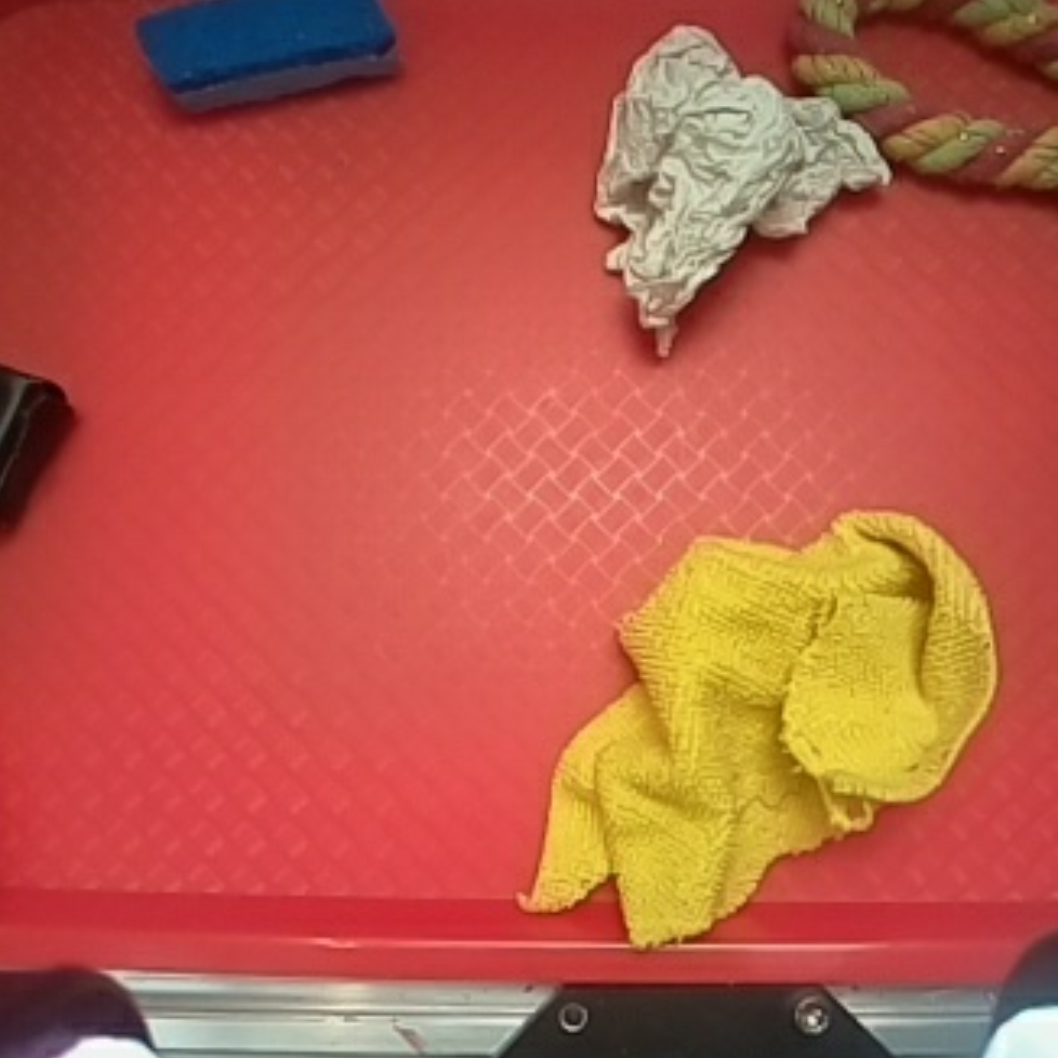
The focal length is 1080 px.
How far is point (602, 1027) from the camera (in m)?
0.26
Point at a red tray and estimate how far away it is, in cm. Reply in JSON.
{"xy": [368, 504], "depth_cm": 28.7}
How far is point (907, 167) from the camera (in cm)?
29.4
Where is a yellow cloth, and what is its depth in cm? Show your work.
Position in the image: (783, 712)
Opposite edges: (546, 830), (970, 573)
Apparent size = sqrt((970 - 546)^2 + (830 - 573)^2) = 496 px
True size: about 12.1 cm
Distance = focal length * true size / apparent size = 1080 * 12.1 / 496 = 26.3 cm
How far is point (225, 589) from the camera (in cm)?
28.5
